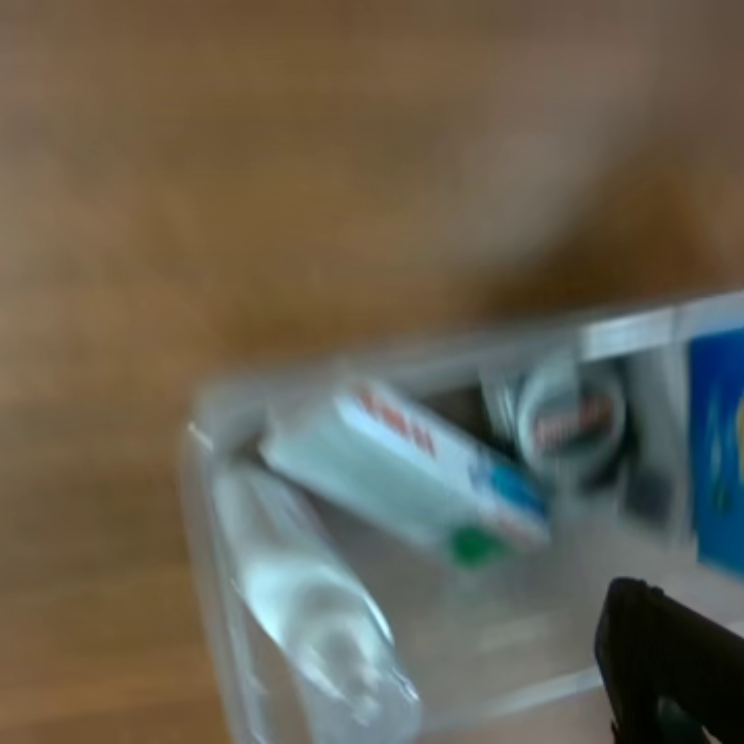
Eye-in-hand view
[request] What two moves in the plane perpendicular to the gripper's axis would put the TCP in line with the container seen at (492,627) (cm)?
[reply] 11 cm right, then 20 cm down
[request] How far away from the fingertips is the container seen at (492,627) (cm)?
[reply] 29 cm
